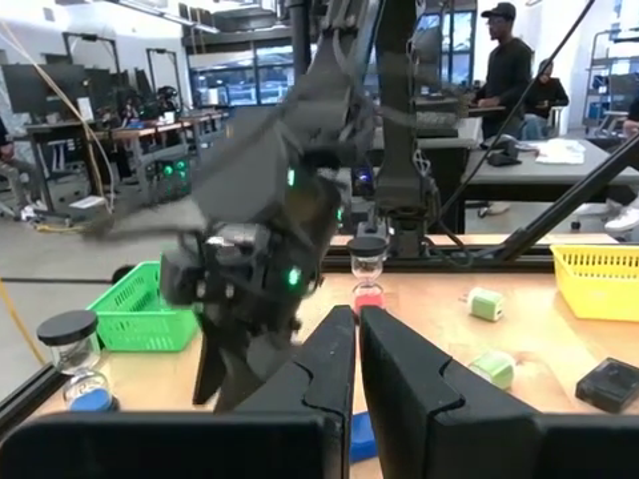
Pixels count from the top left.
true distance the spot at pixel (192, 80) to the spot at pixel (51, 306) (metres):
3.032
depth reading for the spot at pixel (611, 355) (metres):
0.433
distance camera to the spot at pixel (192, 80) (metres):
4.617
